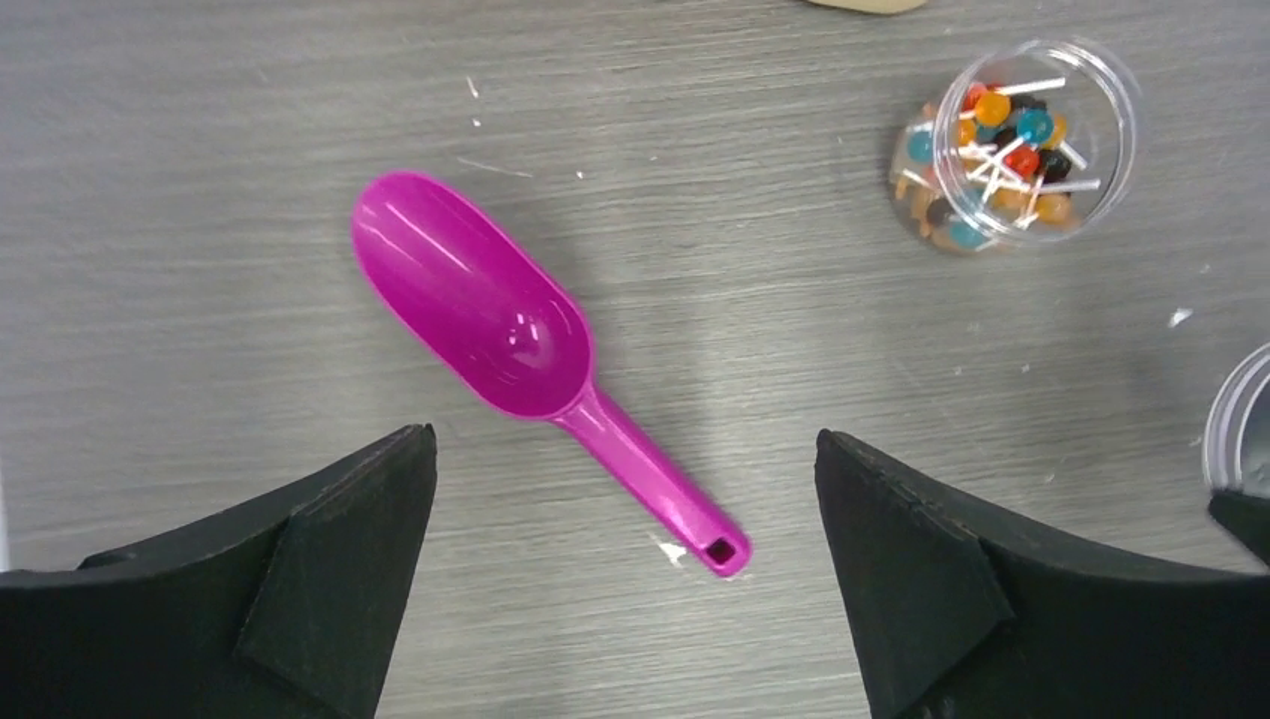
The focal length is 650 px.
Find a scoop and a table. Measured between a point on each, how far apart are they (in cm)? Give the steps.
Scoop: at (494, 322), depth ≈ 28.9 cm
Table: at (225, 120), depth ≈ 30.9 cm
Gap in the image plane ≈ 16.8 cm
Depth gap = 30.9 − 28.9 = 2.0 cm
Distance = √(gap in the image plane² + depth gap²) = √(16.8² + 2.0²) = 16.9 cm
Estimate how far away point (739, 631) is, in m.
0.317
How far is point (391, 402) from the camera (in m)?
0.312
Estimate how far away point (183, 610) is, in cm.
6.6
